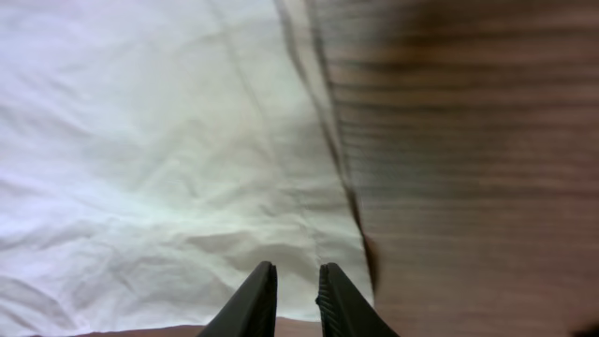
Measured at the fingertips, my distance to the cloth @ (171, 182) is 126 mm.
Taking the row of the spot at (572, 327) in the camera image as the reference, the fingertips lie above it.
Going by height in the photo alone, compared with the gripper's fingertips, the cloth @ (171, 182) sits higher.
